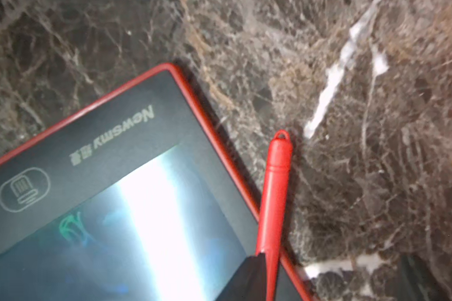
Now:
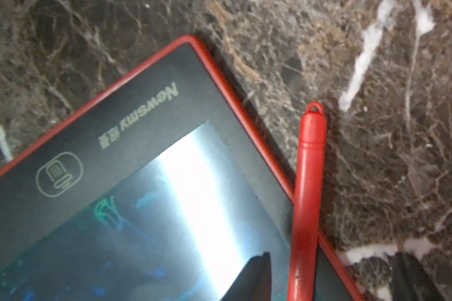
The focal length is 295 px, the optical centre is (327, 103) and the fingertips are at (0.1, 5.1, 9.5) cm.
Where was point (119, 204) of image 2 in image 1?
[86, 220]
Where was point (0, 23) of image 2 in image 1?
out of view
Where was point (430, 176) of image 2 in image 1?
[382, 198]
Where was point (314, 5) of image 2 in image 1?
[285, 44]
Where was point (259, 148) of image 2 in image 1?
[228, 169]
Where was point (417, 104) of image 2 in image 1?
[371, 135]
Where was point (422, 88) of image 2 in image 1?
[376, 121]
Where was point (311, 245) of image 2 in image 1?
[273, 260]
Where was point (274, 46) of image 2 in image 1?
[248, 77]
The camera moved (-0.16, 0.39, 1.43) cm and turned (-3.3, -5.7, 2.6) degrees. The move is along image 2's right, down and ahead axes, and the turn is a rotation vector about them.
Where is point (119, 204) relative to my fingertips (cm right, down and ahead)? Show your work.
Same point in image 1: (86, 220)
Lens distortion: small
Without the rotation = (86, 220) rotated by (3.3, 5.7, -2.6) degrees = (140, 203)
Parallax in x = 140 - 119 = 21 px
Pixels from centre = 140 - 327 = -187 px
Depth = (focal length × move right - pixels from centre × move ahead) / parallax = (295 × (-0.16) - (-187) × 1.43) / 21 = (-47.2 - (-267.41)) / 21 = 220.21 / 21 = 10.5 cm
Right of the camera ≈ -7.4 cm
Down from the camera ≈ 3.4 cm
From the fingertips = (right, down, depth) - fingertips = (-7.4, 3.4, 10.5) - (0.1, 5.1, 9.5) = (-7.5, -1.7, 1.0) cm
Between the fingers? no
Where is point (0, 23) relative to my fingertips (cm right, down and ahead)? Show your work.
Same point in image 1: out of view, so can't triangulate
Estimated depth ≈ 11.6 cm
Right of the camera ≈ -12.9 cm
Down from the camera ≈ -2.9 cm
From the fingertips = (right, down, depth) - fingertips = (-12.9, -2.9, 11.6) - (0.1, 5.1, 9.5) = (-13.0, -8.0, 2.1) cm
Between the fingers? no
